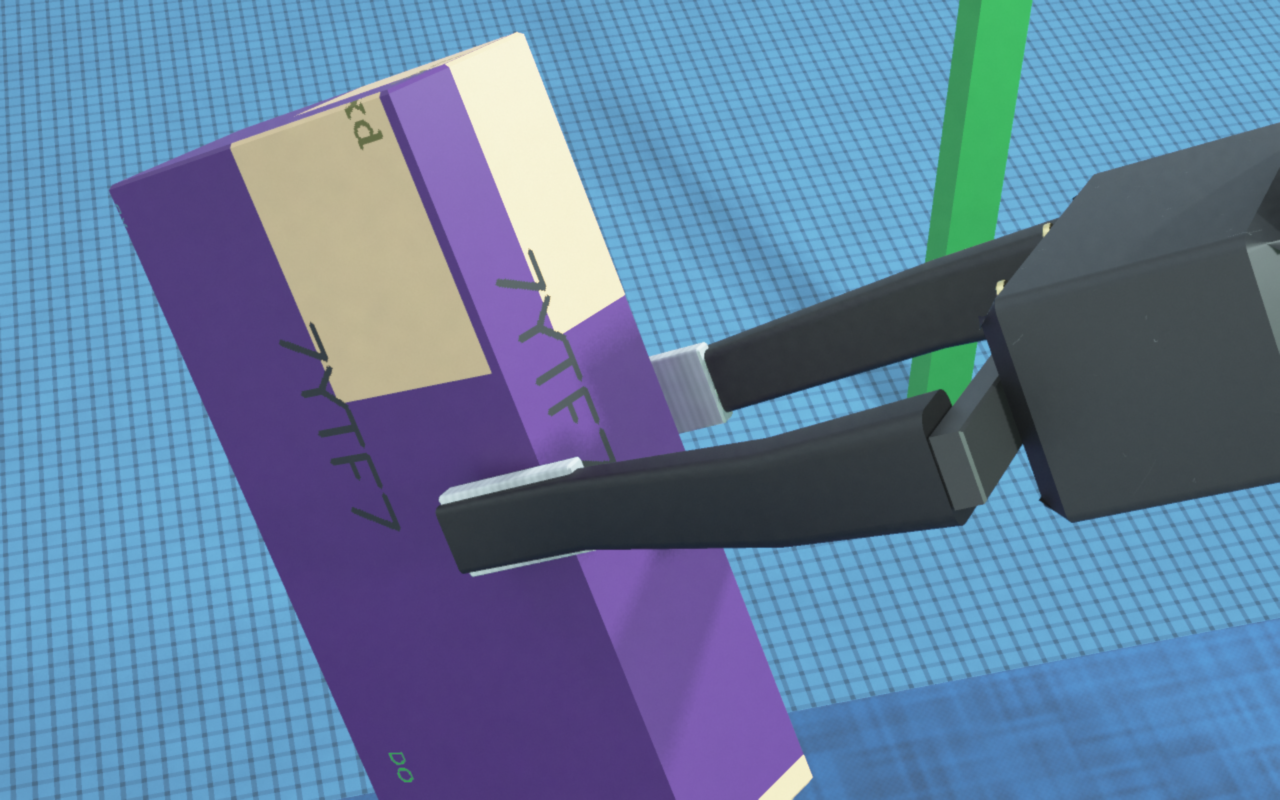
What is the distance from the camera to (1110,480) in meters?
0.34

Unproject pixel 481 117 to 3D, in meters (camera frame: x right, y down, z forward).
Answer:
(-0.030, -0.053, 0.395)

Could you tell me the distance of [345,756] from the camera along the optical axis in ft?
5.46

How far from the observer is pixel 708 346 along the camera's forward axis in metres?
0.45

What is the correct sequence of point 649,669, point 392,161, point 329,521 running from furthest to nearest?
point 329,521 → point 649,669 → point 392,161

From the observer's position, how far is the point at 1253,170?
1.162ft

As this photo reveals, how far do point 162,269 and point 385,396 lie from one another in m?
0.06

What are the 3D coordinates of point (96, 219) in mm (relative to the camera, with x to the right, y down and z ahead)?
(-559, -186, 2150)

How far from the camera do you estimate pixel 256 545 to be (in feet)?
6.00

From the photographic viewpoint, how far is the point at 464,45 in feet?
7.81

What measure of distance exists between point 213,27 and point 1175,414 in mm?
2194

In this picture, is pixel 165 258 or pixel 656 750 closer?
pixel 656 750

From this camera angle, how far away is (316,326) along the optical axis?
416 mm

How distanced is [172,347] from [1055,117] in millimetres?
981

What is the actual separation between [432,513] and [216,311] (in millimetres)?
63

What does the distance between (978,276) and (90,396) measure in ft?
5.40

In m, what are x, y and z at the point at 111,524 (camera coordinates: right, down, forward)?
(-0.467, 0.110, 1.844)

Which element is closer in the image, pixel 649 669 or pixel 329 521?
pixel 649 669

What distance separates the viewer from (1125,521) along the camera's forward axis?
1.85 m

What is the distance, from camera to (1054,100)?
90.97 inches

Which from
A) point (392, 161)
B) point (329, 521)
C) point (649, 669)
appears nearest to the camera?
point (392, 161)

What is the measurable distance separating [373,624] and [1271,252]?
0.21 metres

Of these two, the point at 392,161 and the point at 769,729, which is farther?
the point at 769,729
